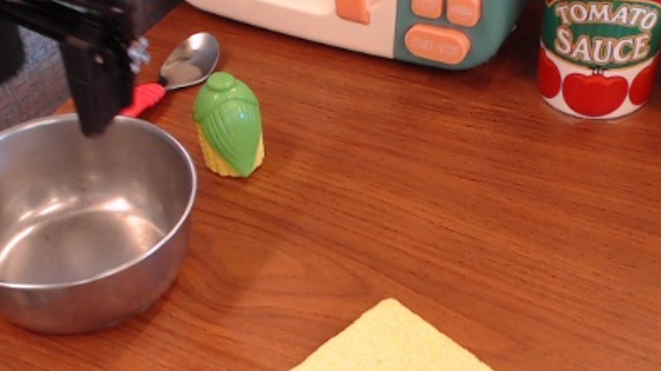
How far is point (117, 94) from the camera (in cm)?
41.6
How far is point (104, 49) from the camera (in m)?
0.381
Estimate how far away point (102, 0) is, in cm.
36.5
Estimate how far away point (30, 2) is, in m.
0.392
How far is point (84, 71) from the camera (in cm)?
38.2
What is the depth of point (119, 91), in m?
0.416
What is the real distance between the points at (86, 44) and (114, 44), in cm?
1.1
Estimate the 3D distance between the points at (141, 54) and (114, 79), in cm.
2.9
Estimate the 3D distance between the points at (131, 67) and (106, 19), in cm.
1.9
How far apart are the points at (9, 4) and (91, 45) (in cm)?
4.6
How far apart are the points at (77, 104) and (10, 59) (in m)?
0.058
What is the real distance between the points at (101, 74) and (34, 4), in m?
0.040
